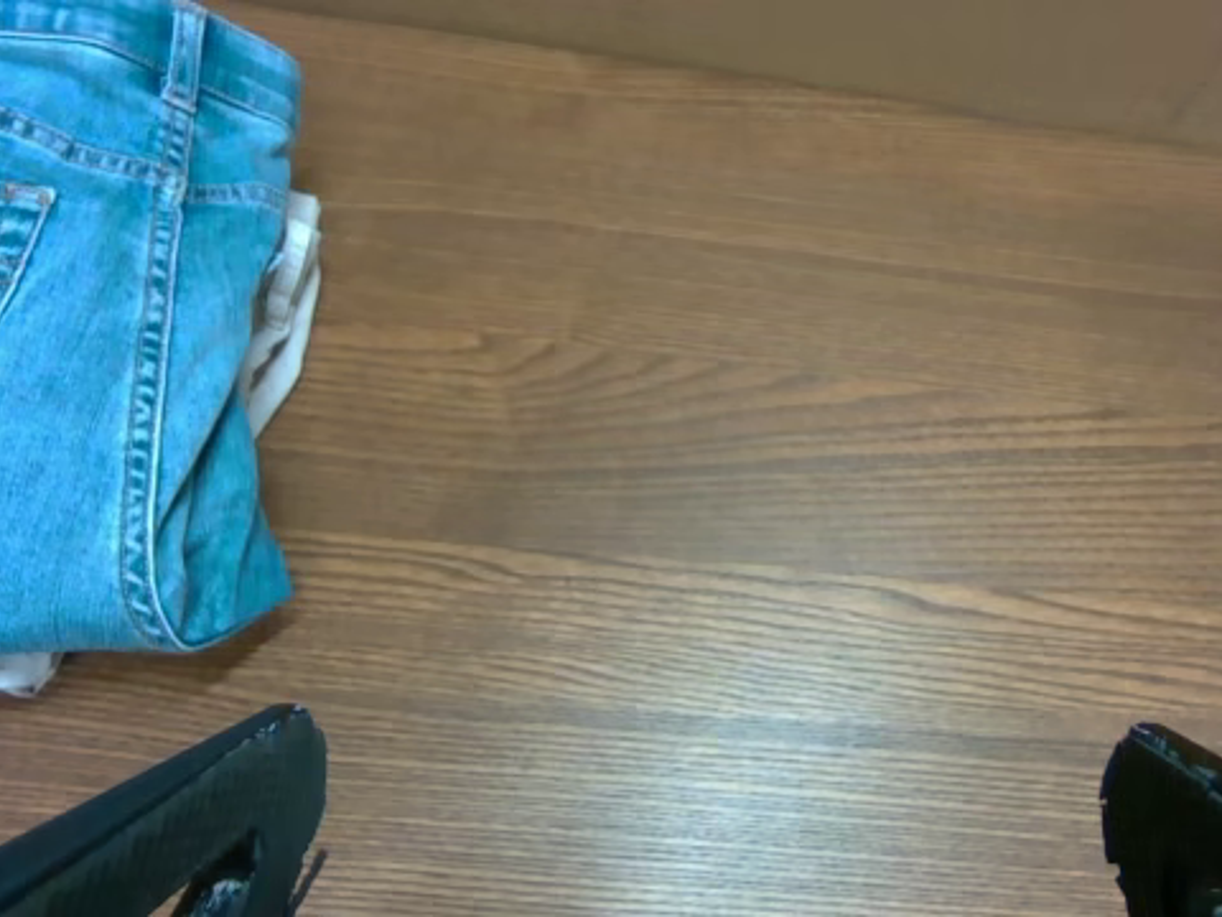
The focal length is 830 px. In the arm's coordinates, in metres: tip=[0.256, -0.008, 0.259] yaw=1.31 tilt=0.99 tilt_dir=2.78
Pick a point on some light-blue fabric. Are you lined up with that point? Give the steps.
Light-blue fabric: at (98, 110)
Going straight down, the gripper lands at: (608, 886)
Error right in the image ≈ -0.239 m
Error up in the image ≈ 0.278 m
Image right, in the arm's axes = (cos(yaw), sin(yaw)) = (cos(1.31), sin(1.31)) = (0.258, 0.966)
Image up, in the arm's axes = (-sin(yaw), cos(yaw)) = (-0.966, 0.258)
Move = error right × image right + error up × image up = -0.239 × (0.258, 0.966) + 0.278 × (-0.966, 0.258) = (-0.330, -0.159) m
Goal = tip + move = (0.256, -0.008) + (-0.330, -0.159) = (-0.074, -0.167) m
Length of the move = √((-0.330)² + (-0.159)²) = 0.366 m
Lined up (within 0.02 m)? 0.366 ≥ 0.02, so no
